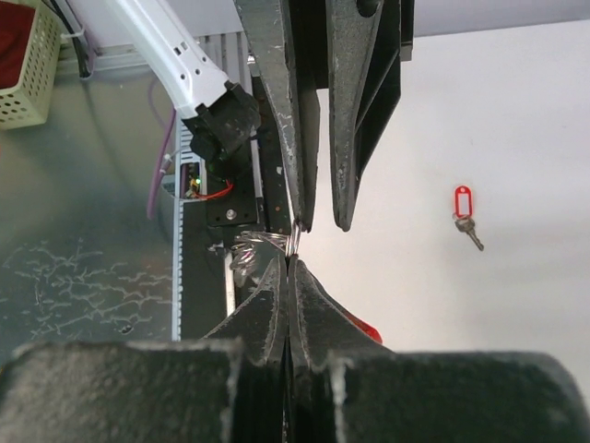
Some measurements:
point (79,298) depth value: 51 cm.
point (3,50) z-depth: 68 cm.
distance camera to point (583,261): 52 cm.
